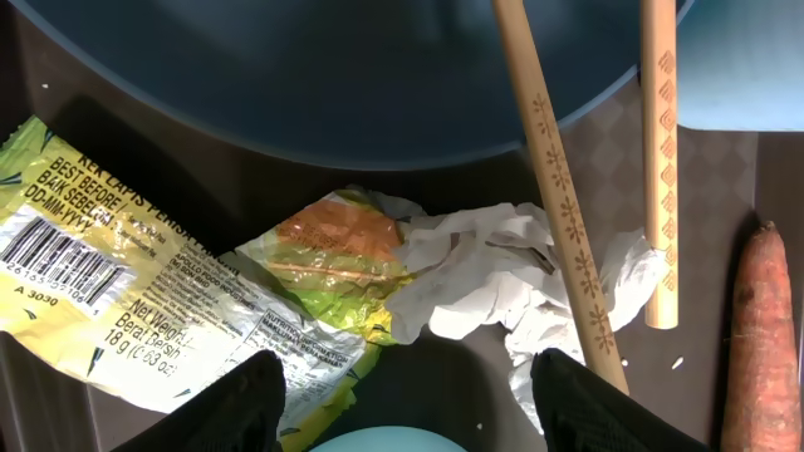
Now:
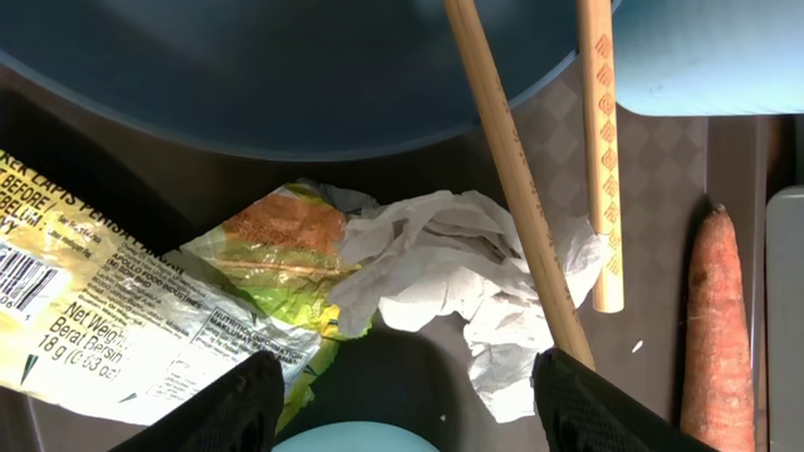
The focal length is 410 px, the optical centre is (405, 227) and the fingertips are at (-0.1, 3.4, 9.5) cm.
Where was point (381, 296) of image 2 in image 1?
[436, 304]
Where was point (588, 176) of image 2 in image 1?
[646, 191]
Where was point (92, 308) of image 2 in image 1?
[154, 305]
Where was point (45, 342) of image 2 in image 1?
[111, 336]
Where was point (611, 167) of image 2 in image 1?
[670, 183]
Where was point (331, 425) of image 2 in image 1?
[371, 428]
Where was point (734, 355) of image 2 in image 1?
[782, 377]
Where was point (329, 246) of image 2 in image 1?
[377, 253]
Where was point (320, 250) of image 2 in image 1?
[368, 256]
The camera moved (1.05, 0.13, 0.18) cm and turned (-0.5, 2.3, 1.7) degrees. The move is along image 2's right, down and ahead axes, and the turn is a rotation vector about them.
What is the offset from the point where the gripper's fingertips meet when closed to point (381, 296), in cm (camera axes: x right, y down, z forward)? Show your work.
In image 1: (436, 304)
Lens distortion: small
With the camera's turn undone = (436, 304) rotated by (0.5, -2.3, -1.7) degrees = (422, 299)
Disparity in x = 422 − 381 = 41 px
Pixels from centre = 422 − 405 = 17 px
Depth = (focal length × move right − pixels from centre × move ahead) / disparity = (410 × 1.05 − 17 × 0.18) / 41 = (430.5 − 3.06) / 41 = 427.44 / 41 = 10.4 cm
Right of the camera = (x − centre x) × depth / focal length = (381 − 405) × 10.4 / 410 = -0.6 cm
Down from the camera = (y − centre y) × depth / focal length = (296 − 227) × 10.4 / 410 = 1.8 cm
Offset = (right, down, depth) − fingertips = (-0.6, 1.8, 10.4) − (-0.1, 3.4, 9.5) = (-0.5, -1.6, 0.9) cm
Between the fingers? maybe
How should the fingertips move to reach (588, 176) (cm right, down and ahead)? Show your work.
In image 1: (646, 191)
Lens distortion: small
With the camera's turn undone = (646, 191) rotated by (0.5, -2.3, -1.7) degrees = (623, 181)
Disparity in x = 623 − 588 = 35 px
Pixels from centre = 623 − 405 = 218 px
Depth = (focal length × move right − pixels from centre × move ahead) / disparity = (410 × 1.05 − 218 × 0.18) / 35 = (430.5 − 39.24) / 35 = 391.26 / 35 = 11.2 cm
Right of the camera = (x − centre x) × depth / focal length = (588 − 405) × 11.2 / 410 = 5.0 cm
Down from the camera = (y − centre y) × depth / focal length = (176 − 227) × 11.2 / 410 = -1.4 cm
Offset = (right, down, depth) − fingertips = (5.0, -1.4, 11.2) − (-0.1, 3.4, 9.5) = (5.1, -4.8, 1.7) cm
Between the fingers? no
